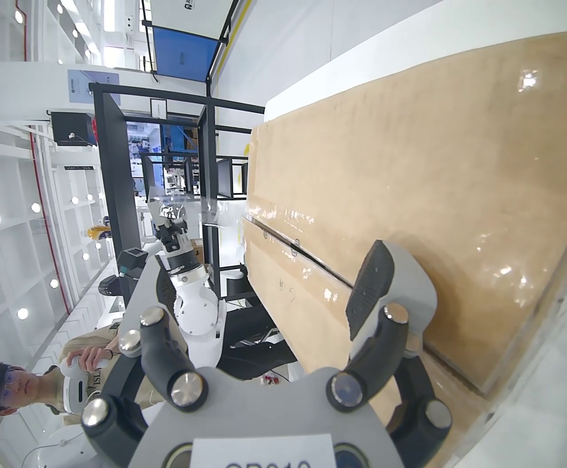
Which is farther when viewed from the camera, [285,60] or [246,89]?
[246,89]

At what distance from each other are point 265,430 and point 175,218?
39.6cm

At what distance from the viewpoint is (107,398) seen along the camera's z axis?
0.06 m

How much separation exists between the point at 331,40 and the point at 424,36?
1329 mm

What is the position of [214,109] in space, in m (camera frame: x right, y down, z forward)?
(-0.215, -0.447, 0.750)

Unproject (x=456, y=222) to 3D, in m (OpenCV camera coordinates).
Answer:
(0.070, -0.005, 0.079)

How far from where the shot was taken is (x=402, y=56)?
254mm

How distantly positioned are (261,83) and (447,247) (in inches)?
97.74

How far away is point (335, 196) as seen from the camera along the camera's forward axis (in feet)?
0.47

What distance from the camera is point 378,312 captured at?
7.2 cm

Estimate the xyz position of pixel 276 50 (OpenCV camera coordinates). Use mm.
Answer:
(17, -1583, 1750)

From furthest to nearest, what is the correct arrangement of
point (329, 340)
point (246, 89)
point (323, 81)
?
1. point (246, 89)
2. point (323, 81)
3. point (329, 340)

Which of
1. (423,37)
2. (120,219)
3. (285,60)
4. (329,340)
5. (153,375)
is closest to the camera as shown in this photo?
(153,375)

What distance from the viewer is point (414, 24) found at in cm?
23.3

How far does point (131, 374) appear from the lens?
0.07m

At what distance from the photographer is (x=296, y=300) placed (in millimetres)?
203

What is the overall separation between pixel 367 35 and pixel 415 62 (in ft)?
3.55

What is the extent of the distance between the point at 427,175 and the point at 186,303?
0.44 m

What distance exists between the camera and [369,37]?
95.4cm

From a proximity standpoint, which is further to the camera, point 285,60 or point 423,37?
point 285,60

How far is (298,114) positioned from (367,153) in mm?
78

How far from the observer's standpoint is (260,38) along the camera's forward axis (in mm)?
1994

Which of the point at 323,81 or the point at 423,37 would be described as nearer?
the point at 423,37
